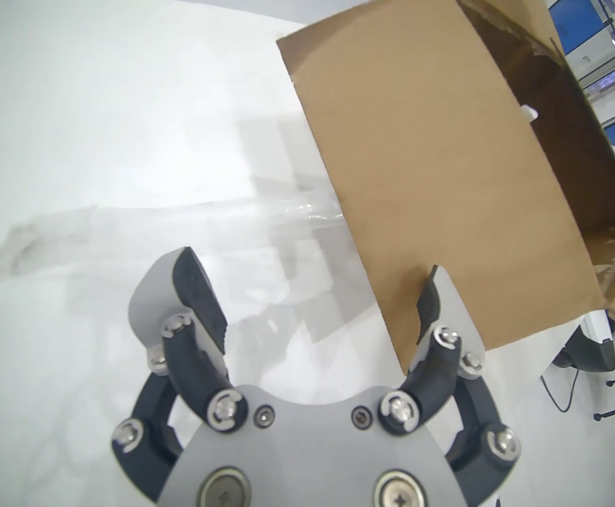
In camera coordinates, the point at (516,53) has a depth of 8.7 inches.
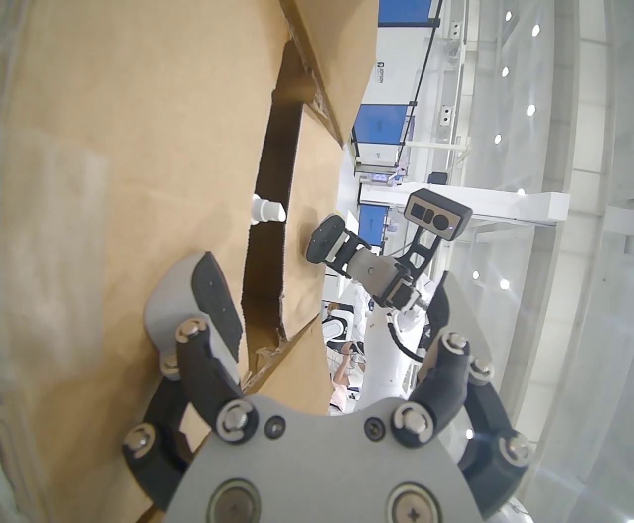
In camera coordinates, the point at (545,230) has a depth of 165.1 inches.
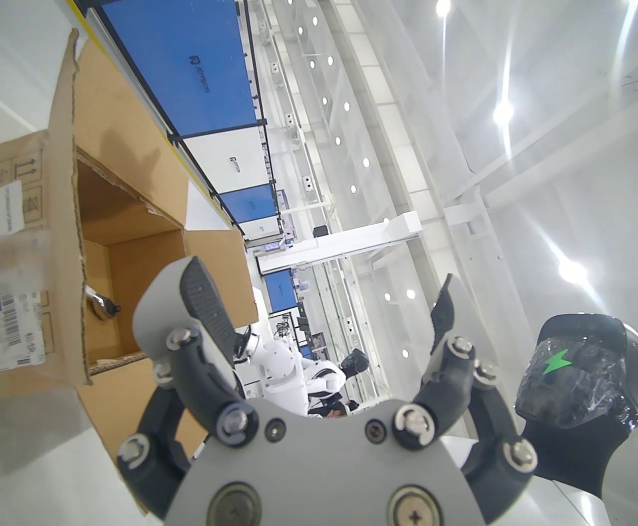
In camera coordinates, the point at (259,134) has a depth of 114.9 inches.
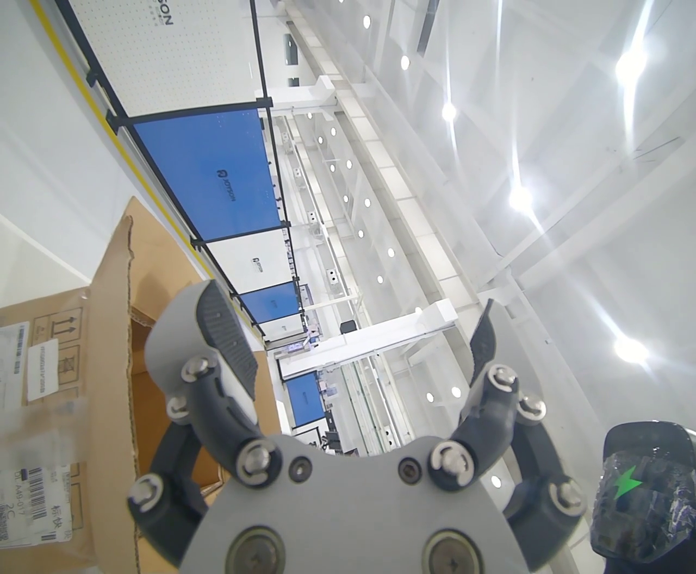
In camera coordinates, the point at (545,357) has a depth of 169.7 inches.
